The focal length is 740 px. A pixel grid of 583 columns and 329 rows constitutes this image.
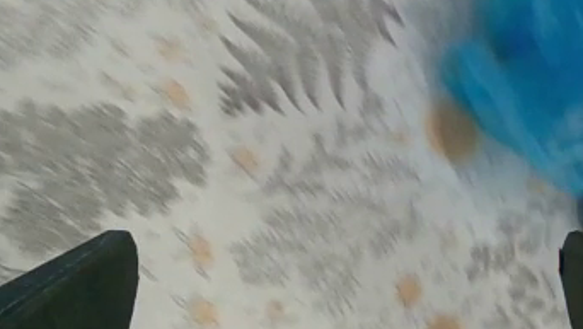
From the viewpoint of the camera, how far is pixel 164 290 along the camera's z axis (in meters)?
0.41

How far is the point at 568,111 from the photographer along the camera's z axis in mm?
441

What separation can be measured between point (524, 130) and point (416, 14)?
13.2cm

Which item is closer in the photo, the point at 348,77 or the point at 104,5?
the point at 104,5

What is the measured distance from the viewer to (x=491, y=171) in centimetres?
51.2

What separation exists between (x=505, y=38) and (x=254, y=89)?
0.586 ft

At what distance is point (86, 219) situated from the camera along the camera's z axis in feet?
1.35

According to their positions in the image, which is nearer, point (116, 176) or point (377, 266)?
point (116, 176)

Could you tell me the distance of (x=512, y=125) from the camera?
44.8 cm

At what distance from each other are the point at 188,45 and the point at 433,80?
0.17 meters

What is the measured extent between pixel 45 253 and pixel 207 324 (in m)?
0.09

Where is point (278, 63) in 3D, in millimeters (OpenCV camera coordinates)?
(-7, -65, 476)

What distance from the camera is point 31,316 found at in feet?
0.34

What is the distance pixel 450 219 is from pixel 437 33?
13.8cm

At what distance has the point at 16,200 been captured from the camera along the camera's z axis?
0.40 m

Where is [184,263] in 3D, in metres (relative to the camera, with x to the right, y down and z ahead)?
(-0.059, 0.055, 0.422)

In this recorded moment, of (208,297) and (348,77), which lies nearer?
(208,297)

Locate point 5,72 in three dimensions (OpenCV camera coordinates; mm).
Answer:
(-155, -51, 416)

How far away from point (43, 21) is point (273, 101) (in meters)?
0.14

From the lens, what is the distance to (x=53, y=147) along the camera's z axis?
1.360 ft

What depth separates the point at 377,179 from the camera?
0.48 m
